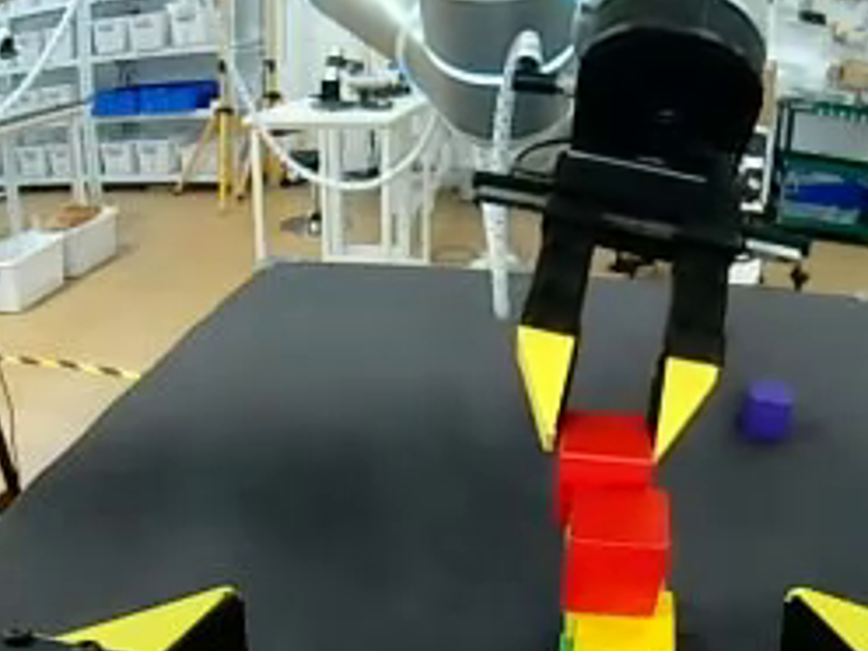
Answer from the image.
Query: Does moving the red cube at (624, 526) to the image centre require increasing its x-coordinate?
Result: No
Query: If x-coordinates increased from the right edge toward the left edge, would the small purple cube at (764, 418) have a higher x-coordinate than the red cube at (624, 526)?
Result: No
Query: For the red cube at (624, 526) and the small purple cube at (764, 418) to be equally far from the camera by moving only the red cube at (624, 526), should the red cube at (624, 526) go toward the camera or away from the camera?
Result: Away from the camera
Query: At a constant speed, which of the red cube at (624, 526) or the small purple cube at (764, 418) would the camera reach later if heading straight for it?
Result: The small purple cube
